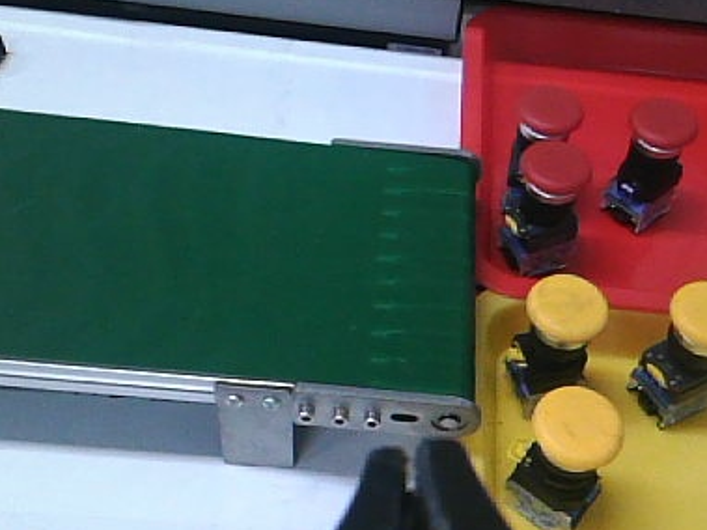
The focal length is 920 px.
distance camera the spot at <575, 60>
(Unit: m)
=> 0.636 meters.
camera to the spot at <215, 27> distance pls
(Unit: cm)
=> 65.8 centimeters.
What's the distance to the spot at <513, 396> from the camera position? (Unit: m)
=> 0.470 meters.
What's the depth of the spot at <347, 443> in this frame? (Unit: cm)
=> 45.3 centimeters.
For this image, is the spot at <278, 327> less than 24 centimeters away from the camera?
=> No.
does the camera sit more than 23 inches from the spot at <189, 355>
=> No.
